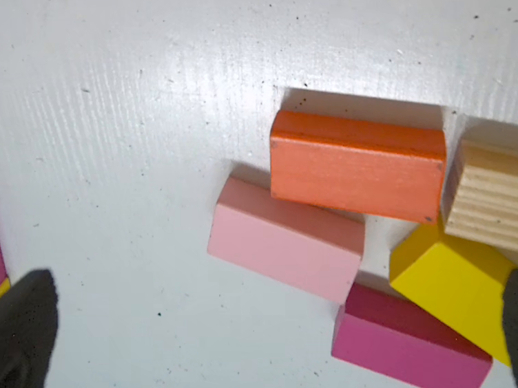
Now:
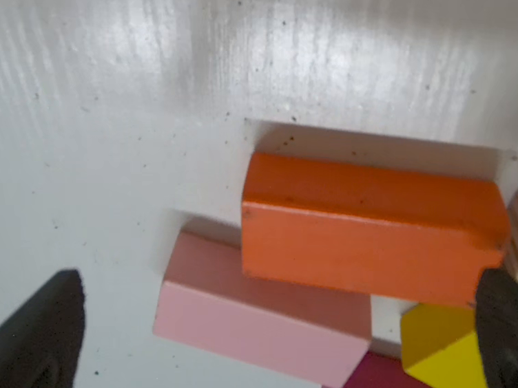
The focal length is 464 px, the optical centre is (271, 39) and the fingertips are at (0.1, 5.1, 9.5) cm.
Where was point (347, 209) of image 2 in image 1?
[344, 141]
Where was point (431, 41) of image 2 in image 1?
[390, 28]
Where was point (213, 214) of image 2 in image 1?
[252, 161]
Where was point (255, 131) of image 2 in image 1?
[280, 94]
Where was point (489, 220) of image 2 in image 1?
[438, 151]
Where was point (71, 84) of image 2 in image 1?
[163, 63]
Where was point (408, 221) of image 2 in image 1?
[380, 150]
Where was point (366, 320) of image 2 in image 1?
[360, 242]
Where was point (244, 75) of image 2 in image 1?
[274, 54]
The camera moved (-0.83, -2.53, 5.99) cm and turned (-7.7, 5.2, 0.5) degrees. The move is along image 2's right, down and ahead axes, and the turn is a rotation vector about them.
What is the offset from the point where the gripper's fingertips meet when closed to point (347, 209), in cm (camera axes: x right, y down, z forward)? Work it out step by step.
In image 1: (344, 141)
Lens distortion: small
Without the rotation = (344, 141) rotated by (7.7, -5.2, -0.5) degrees = (301, 76)
Disparity in y = 76 − 209 = -133 px
Pixels from centre = 76 − 39 = 37 px
Depth = (focal length × move down − pixels from centre × move ahead) ÷ disparity = (464 × (-2.53) − 37 × 5.99) ÷ (-133) = (-1173.92 − 221.63) ÷ (-133) = -1395.55 ÷ (-133) = 10.5 cm
Right of the camera ≈ 1.7 cm
Down from the camera ≈ 3.6 cm
From the fingertips = (right, down, depth) − fingertips = (1.7, 3.6, 10.5) − (0.1, 5.1, 9.5) = (1.6, -1.5, 1.0) cm
Between the fingers? no
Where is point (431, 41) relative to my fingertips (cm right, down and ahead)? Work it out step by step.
In image 1: (390, 28)
Lens distortion: small
Without the rotation = (390, 28) rotated by (7.7, -5.2, -0.5) degrees = (347, -35)
Disparity in x = 347 − 431 = -84 px
Pixels from centre = 347 − 271 = 76 px
Depth = (focal length × move right − pixels from centre × move ahead) ÷ disparity = (464 × (-0.83) − 76 × 5.99) ÷ (-84) = (-385.12 − 455.24) ÷ (-84) = -840.36 ÷ (-84) = 10.0 cm
Right of the camera = (x − centre x) × depth ÷ focal length = (431 − 271) × 10.0 ÷ 464 = 3.4 cm
Down from the camera = (y − centre y) × depth ÷ focal length = (41 − 39) × 10.0 ÷ 464 = 0.0 cm
From the fingertips = (right, down, depth) − fingertips = (3.4, 0.0, 10.0) − (0.1, 5.1, 9.5) = (3.3, -5.1, 0.5) cm
Between the fingers? no
